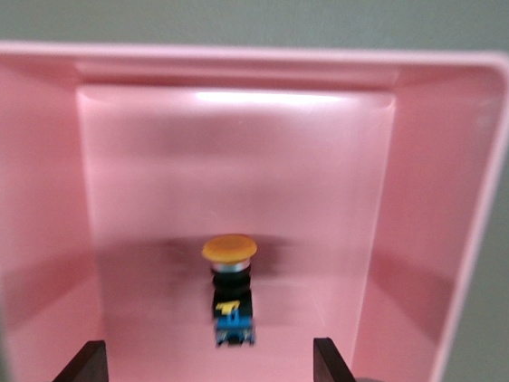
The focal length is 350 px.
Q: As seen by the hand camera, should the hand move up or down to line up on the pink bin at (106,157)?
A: up
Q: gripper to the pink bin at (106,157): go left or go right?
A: left
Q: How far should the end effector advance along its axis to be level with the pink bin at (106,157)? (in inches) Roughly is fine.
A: 4
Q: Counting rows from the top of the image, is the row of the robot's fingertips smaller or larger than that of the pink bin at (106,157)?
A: larger
